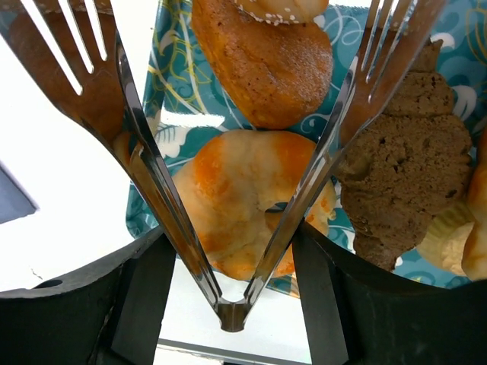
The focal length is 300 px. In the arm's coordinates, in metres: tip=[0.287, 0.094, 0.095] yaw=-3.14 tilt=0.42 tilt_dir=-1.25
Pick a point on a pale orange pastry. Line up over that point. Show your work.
Pale orange pastry: pixel (229, 198)
Where the gripper would land: (241, 200)
Gap right in the image ≈ -0.007 m
Gap up in the image ≈ 0.001 m
Image right, in the arm's axes = (cos(yaw), sin(yaw)) = (cos(-3.14), sin(-3.14)) = (-1.000, -0.002)
Image up, in the arm's axes = (-sin(yaw), cos(yaw)) = (0.002, -1.000)
Move = gap right × image right + gap up × image up = -0.007 × (-1.000, -0.002) + 0.001 × (0.002, -1.000) = (0.007, -0.001) m
Goal = tip + move = (0.287, 0.094) + (0.007, -0.001) = (0.294, 0.093) m
Length of the move = √(0.007² + (-0.001)²) = 0.007 m
Already lined up (within 0.02 m)? 0.007 < 0.02, so yes
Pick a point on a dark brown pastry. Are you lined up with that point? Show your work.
Dark brown pastry: pixel (411, 152)
Where the gripper would land: (241, 200)
Gap right in the image ≈ 0.081 m
Gap up in the image ≈ 0.033 m
Image right, in the arm's axes = (cos(yaw), sin(yaw)) = (cos(-3.14), sin(-3.14)) = (-1.000, -0.002)
Image up, in the arm's axes = (-sin(yaw), cos(yaw)) = (0.002, -1.000)
Move = gap right × image right + gap up × image up = 0.081 × (-1.000, -0.002) + 0.033 × (0.002, -1.000) = (-0.081, -0.033) m
Goal = tip + move = (0.287, 0.094) + (-0.081, -0.033) = (0.206, 0.061) m
Length of the move = √((-0.081)² + (-0.033)²) = 0.087 m
Lined up (within 0.02 m)? 0.087 ≥ 0.02, so no
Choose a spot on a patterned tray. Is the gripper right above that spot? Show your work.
Patterned tray: pixel (171, 68)
Where the gripper would land: (241, 200)
Gap right in the image ≈ -0.047 m
Gap up in the image ≈ 0.065 m
Image right, in the arm's axes = (cos(yaw), sin(yaw)) = (cos(-3.14), sin(-3.14)) = (-1.000, -0.002)
Image up, in the arm's axes = (-sin(yaw), cos(yaw)) = (0.002, -1.000)
Move = gap right × image right + gap up × image up = -0.047 × (-1.000, -0.002) + 0.065 × (0.002, -1.000) = (0.047, -0.065) m
Goal = tip + move = (0.287, 0.094) + (0.047, -0.065) = (0.334, 0.029) m
Length of the move = √(0.047² + (-0.065)²) = 0.080 m
Lined up (within 0.02 m)? 0.080 ≥ 0.02, so no
